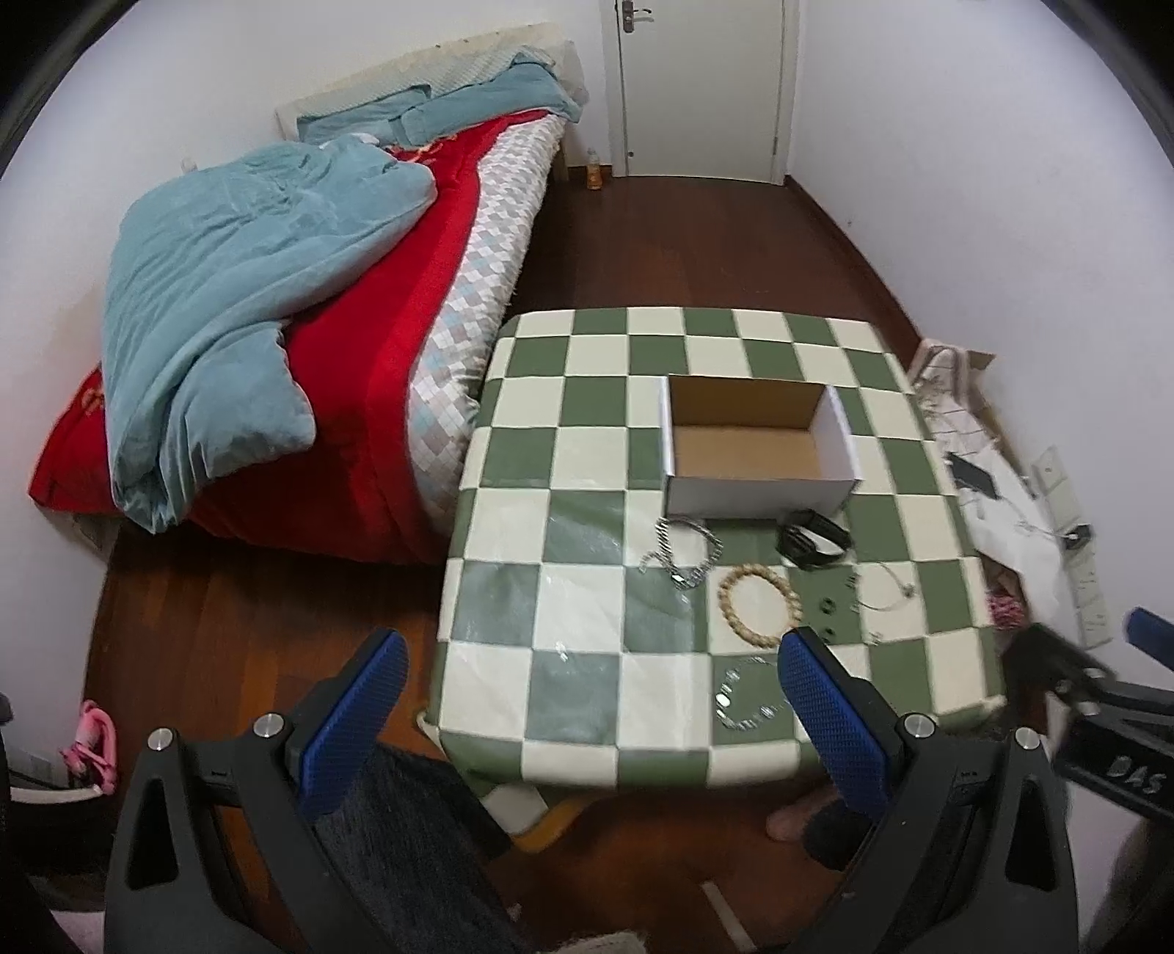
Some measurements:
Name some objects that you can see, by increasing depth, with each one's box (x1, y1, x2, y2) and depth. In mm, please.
black watch: [776, 509, 852, 569]; 381 mm
silver chain bracelet: [640, 517, 723, 590]; 393 mm
open cardboard box: [661, 376, 861, 520]; 461 mm
bed: [29, 111, 566, 562]; 496 mm

